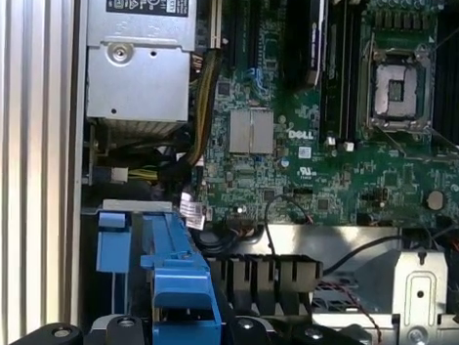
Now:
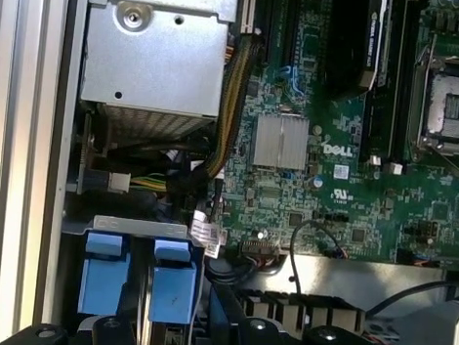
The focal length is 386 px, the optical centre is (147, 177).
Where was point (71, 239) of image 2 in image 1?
[86, 218]
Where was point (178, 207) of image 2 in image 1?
[170, 192]
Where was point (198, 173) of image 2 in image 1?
[182, 163]
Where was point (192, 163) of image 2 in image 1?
[177, 155]
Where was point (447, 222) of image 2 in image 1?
[397, 187]
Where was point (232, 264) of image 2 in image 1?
[219, 236]
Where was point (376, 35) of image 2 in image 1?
[317, 41]
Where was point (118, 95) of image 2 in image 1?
[113, 111]
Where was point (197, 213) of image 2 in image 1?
[184, 194]
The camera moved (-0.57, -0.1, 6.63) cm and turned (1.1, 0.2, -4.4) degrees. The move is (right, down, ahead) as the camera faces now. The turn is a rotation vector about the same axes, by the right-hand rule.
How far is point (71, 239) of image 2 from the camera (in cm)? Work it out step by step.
In image 1: (86, 218)
Lens distortion: small
Without the rotation = (86, 218) rotated by (-1.1, -0.2, 4.4) degrees = (81, 221)
Shift in y = 221 - 239 = -18 px
Pixels from centre = 221 - 177 = 44 px
Depth = (focal length · move down - pixels from centre · move ahead) / shift = (386 · (-0.1) - 44 · 6.63) / (-18) = (-38.6 - 291.72) / (-18) = -330.32 / (-18) = 18.4 cm
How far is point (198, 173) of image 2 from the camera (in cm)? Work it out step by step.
In image 1: (182, 163)
Lens distortion: small
Without the rotation = (182, 163) rotated by (-1.1, -0.2, 4.4) degrees = (181, 173)
Shift in x = 181 - 198 = -17 px
Pixels from centre = 181 - 147 = 34 px
Depth = (focal length · move right - pixels from centre · move ahead) / shift = (386 · (-0.57) - 34 · 6.63) / (-17) = (-220.02 - 225.42) / (-17) = -445.44 / (-17) = 26.2 cm
